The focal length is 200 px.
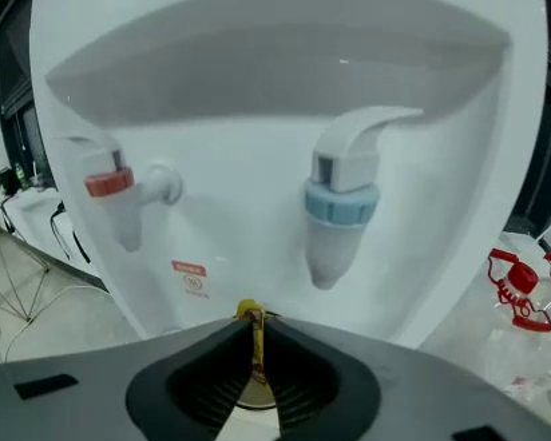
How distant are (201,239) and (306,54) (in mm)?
143

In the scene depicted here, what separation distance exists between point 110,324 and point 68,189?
2.828 feet

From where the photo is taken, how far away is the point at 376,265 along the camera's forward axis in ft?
0.44

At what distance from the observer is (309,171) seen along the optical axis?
0.11m

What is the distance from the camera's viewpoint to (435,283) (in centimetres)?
10.3

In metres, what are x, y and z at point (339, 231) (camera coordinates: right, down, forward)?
(0.022, 0.004, 0.069)

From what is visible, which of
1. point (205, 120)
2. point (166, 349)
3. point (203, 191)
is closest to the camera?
point (166, 349)

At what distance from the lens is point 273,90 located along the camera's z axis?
0.09m

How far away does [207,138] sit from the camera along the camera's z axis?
0.368ft

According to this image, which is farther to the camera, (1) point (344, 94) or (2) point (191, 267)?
(2) point (191, 267)

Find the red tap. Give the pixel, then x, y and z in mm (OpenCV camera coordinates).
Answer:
(113,187), at (-82, -16, 83)

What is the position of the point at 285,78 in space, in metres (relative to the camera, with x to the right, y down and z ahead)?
(0.006, -0.069, 0.085)

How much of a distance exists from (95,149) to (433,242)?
18.9 cm

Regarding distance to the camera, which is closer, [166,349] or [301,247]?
[166,349]

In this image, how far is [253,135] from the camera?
10.8 cm

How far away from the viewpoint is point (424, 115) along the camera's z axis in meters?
0.08

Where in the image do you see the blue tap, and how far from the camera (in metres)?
(341, 207), 0.065 metres

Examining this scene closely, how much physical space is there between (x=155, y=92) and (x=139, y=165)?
0.188ft

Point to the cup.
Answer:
(250, 386)

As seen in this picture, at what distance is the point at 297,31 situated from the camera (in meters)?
0.06
